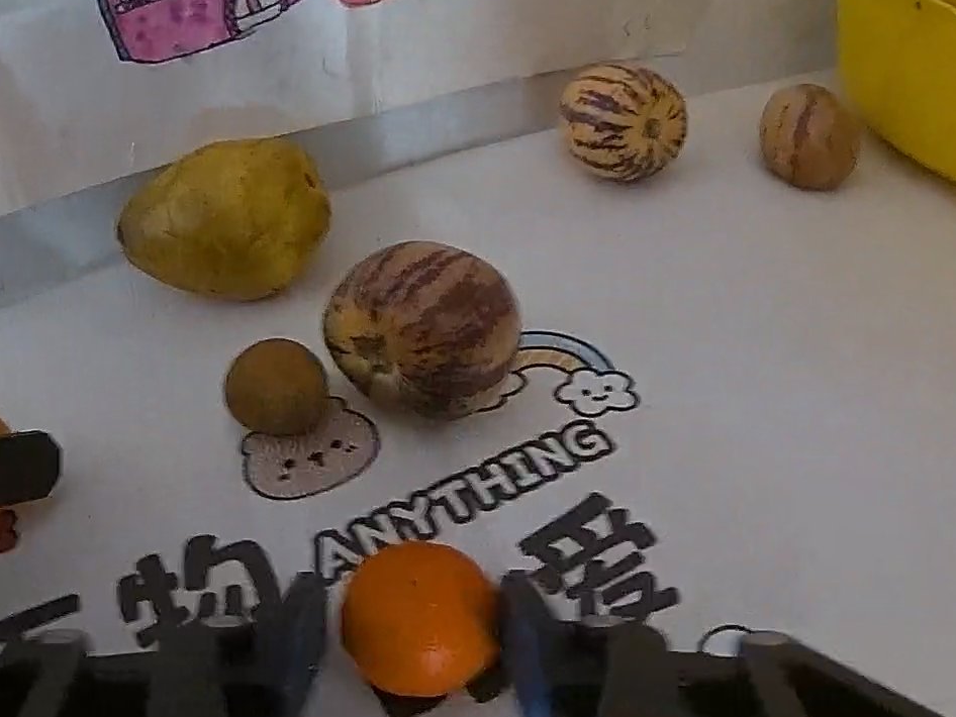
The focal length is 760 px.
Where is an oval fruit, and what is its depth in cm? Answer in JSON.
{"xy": [422, 322], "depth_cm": 18.5}
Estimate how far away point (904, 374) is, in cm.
21.0
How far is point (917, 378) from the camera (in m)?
0.21
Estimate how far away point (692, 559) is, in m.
0.18
